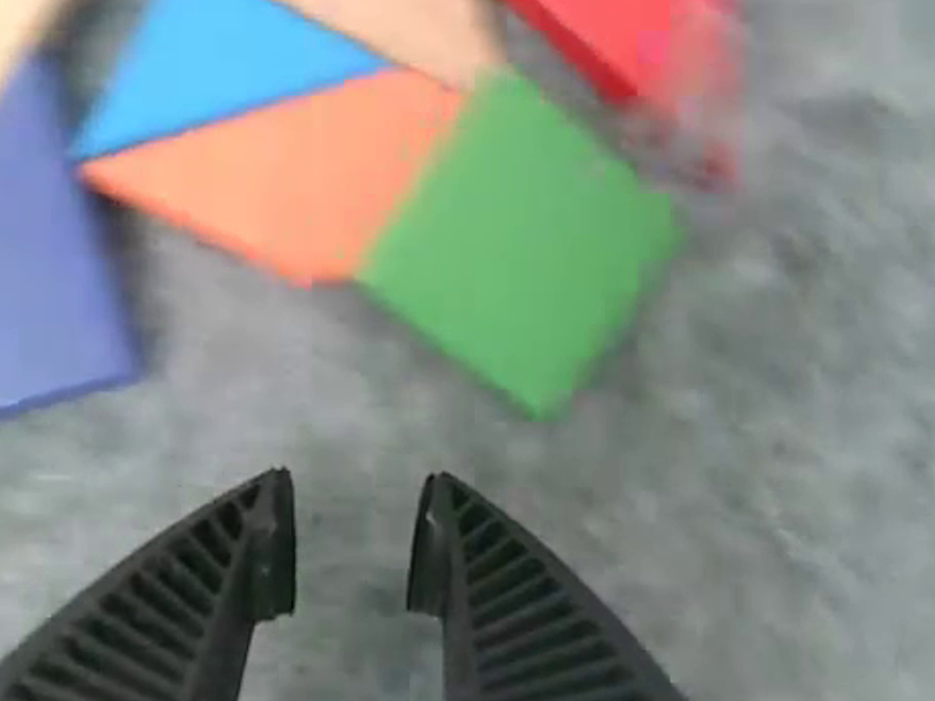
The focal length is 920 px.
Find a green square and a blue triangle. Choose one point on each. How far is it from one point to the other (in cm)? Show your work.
Green square: at (528, 243), depth: about 12.7 cm
Blue triangle: at (214, 51), depth: about 13.2 cm
Difference across the image: about 5.2 cm
Depth difference = 13.2 - 12.7 = 0.5 cm
Straight-line distance = sqrt(difference across the image^2 + depth difference^2) = sqrt(5.2^2 + 0.5^2) = 5.2 cm
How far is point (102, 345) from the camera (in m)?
0.124
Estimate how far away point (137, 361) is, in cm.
12.7
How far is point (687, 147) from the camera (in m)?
0.146
